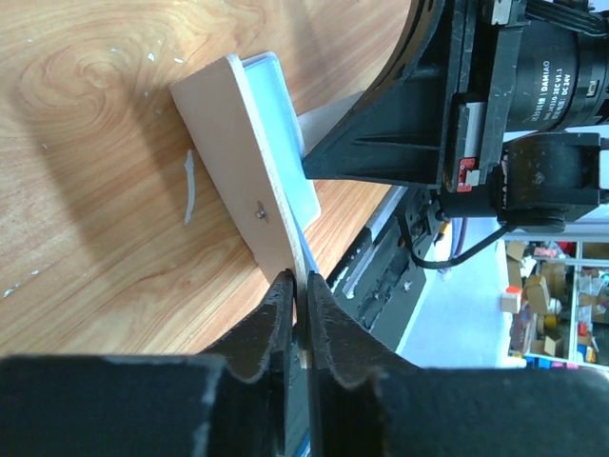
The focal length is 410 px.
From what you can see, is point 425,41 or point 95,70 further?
point 425,41

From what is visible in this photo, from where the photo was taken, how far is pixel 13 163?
132 millimetres

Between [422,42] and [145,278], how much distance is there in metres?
0.16

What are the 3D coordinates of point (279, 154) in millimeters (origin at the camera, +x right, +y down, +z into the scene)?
(-14, -41, 231)

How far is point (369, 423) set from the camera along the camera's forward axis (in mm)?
37

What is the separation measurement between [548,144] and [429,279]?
177 millimetres

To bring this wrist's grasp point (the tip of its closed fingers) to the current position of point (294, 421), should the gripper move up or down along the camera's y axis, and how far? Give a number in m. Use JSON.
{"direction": "down", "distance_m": 0.102}

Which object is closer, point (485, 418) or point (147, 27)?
point (485, 418)

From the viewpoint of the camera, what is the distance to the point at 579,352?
3.98 m

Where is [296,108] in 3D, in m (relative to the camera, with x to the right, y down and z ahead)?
(-0.005, -0.074, 0.255)

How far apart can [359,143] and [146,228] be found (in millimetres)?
122

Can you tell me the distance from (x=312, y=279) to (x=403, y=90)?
0.13m

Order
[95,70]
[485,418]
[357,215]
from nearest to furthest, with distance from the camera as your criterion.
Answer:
[485,418]
[95,70]
[357,215]

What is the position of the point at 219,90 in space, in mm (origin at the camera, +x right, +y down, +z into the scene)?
(-30, -48, 144)

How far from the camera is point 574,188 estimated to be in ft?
1.14

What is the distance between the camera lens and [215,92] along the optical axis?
14.7 centimetres

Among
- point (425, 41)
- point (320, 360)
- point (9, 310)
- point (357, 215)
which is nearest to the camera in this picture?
point (320, 360)

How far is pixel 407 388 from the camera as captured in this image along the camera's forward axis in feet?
0.11

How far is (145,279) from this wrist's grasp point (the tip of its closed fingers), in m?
0.07

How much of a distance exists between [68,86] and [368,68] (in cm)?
24.7

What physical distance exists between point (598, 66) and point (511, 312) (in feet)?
2.37

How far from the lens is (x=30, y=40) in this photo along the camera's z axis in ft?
0.45

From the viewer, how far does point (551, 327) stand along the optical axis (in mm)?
4256

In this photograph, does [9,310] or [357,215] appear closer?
[9,310]

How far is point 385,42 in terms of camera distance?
14.27 inches

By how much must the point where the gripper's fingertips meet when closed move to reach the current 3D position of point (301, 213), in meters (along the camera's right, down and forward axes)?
(-0.001, -0.028, 0.096)

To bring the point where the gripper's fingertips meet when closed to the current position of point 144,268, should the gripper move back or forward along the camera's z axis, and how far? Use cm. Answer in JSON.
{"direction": "forward", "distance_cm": 2.1}
